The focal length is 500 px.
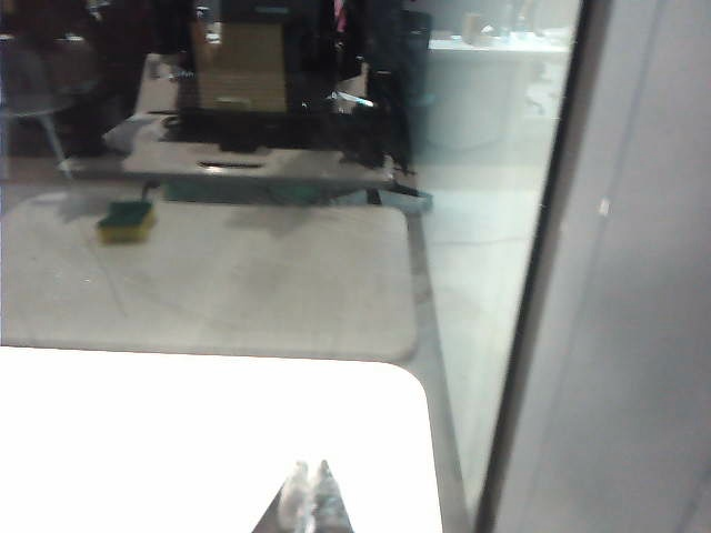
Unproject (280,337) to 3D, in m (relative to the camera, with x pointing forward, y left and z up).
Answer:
(0.575, 0.093, -0.082)

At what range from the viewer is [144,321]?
1.848ft

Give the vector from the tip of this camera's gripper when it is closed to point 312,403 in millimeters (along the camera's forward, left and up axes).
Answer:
(424, 42, -106)

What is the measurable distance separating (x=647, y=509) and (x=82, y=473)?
2.074 ft

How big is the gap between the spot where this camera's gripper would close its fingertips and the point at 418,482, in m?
0.379

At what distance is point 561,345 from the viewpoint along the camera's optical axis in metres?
0.514

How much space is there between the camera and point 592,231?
17.90 inches

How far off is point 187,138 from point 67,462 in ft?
1.011

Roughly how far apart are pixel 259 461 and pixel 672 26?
48.5 centimetres

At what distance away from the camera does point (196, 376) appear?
0.550 m

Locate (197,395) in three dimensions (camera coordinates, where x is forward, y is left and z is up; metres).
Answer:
(0.526, 0.171, -0.136)

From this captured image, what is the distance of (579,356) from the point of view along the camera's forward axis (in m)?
0.520

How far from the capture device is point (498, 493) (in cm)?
63.6

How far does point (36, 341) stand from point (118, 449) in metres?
0.205

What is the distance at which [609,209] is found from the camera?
0.444 m

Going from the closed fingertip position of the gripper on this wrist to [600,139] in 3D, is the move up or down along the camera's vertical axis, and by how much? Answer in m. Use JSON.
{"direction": "up", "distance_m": 0.140}

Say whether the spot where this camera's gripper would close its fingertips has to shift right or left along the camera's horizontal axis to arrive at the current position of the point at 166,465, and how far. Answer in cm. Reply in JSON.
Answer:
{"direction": "left", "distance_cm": 16.4}

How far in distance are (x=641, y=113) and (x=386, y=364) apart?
0.352 meters

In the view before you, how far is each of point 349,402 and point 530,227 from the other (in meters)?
0.258

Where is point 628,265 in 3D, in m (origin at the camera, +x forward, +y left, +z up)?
(0.468, -0.245, -0.001)

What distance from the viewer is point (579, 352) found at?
0.518 m

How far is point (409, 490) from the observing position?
0.431 m

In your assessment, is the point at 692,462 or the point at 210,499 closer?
the point at 210,499

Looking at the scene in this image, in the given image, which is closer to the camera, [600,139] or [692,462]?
[600,139]
